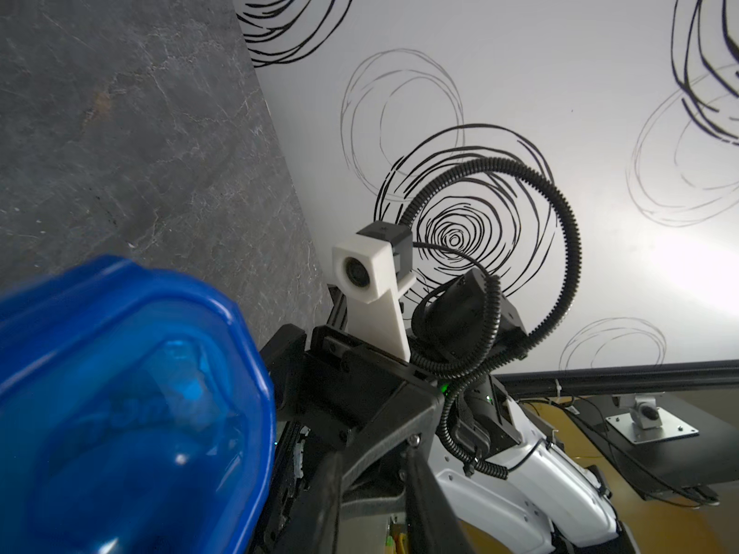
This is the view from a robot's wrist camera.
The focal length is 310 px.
**Estimate the camera's range to the point at <133, 253>. (Unit: m) Answer in a sentence.**
The point at <133, 253> lies at roughly 0.223 m from the camera.

**Roughly how much farther back than the point at <397, 487> is the point at <278, 222> (m)? Answer in a sentence.**
From the viewpoint, the point at <278, 222> is farther than the point at <397, 487> by approximately 0.253 m.

**Relative to the camera, is the point at <711, 369> nearer than the point at <277, 62>? Write 1 for yes and 0 for no.**
0

**Tell me if the point at <49, 155> is nearer to the camera than 0.14 m. Write 1 for yes and 0 for no.**
0

**At what distance from the camera does the point at <644, 191> appear (m)? Answer in a sentence.**
The camera is separated from the point at <644, 191> by 0.473 m.

**Roughly how far is the point at <711, 369> from the point at <133, 253> in the actual scene (m)? Answer in a sentence.**
In the real scene, the point at <711, 369> and the point at <133, 253> are separated by 0.942 m, point to point.

